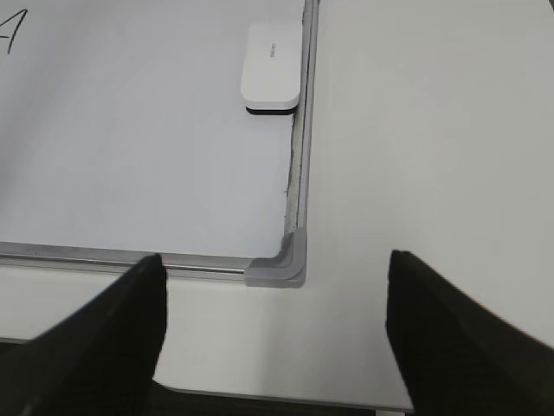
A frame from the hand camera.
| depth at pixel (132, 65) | 20.3 inches. |
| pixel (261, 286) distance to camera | 14.0 inches. |
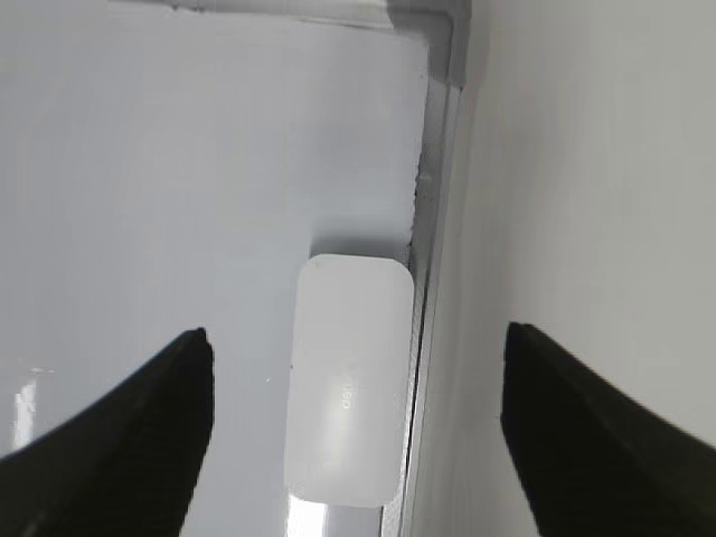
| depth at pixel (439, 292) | 12.6 inches. |
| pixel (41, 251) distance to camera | 12.8 inches. |
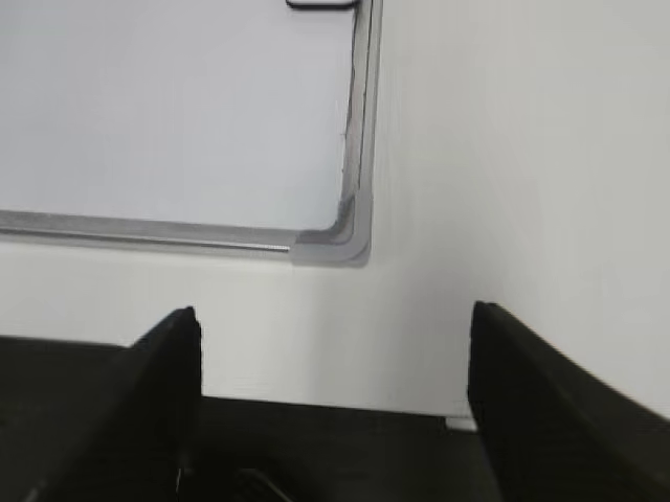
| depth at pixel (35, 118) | 14.5 inches. |
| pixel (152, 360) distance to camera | 3.6 inches. |
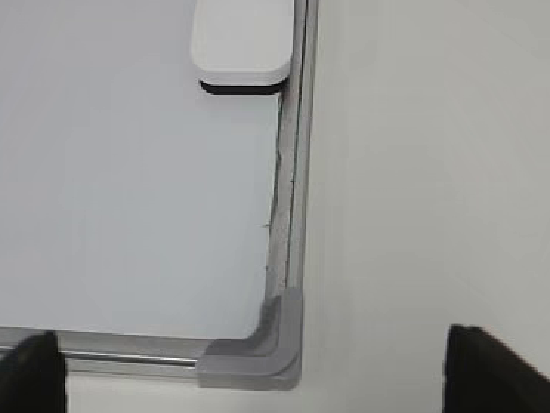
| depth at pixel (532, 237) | 15.8 inches. |
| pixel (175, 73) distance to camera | 18.6 inches. |
